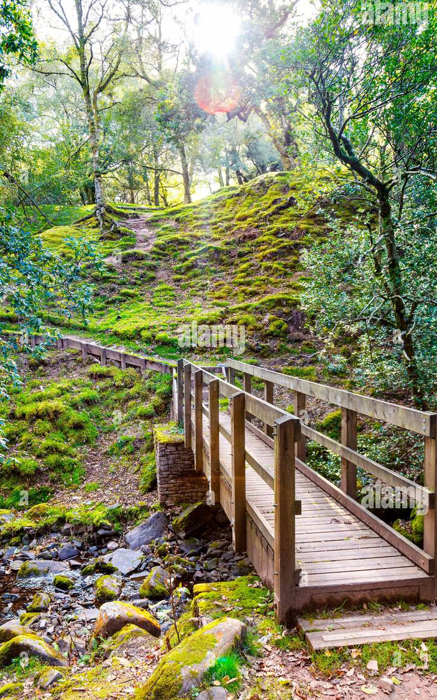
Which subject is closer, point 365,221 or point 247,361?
point 365,221

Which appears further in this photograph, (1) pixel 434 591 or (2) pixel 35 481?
(2) pixel 35 481

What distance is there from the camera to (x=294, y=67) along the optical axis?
6.78 meters

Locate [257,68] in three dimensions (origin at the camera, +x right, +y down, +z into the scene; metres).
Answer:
(1.70, -12.33, 19.82)

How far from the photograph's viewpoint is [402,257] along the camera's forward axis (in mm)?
7590

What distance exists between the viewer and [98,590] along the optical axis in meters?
6.00

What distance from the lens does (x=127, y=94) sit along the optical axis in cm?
2810

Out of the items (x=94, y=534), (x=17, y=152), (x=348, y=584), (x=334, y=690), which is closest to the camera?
(x=334, y=690)

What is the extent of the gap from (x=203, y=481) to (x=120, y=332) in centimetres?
829

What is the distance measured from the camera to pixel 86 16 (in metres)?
22.7

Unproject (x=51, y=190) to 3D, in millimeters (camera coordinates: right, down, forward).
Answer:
(-11216, -10697, 29752)

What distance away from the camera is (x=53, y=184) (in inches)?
1151

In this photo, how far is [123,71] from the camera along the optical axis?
28.5m

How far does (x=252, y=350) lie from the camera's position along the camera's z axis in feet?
43.3

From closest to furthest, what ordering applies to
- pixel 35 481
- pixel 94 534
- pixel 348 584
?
pixel 348 584
pixel 94 534
pixel 35 481

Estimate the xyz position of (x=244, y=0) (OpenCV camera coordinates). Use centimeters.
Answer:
(109, -1478, 1924)

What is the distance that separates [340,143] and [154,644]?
23.1 feet

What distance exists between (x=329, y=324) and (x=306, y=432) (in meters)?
3.78

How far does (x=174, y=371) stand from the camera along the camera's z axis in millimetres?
10682

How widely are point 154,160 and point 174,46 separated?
1023cm

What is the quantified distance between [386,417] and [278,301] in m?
11.6

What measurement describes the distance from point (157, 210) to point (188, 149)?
450cm

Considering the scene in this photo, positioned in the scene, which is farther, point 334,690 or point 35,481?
point 35,481
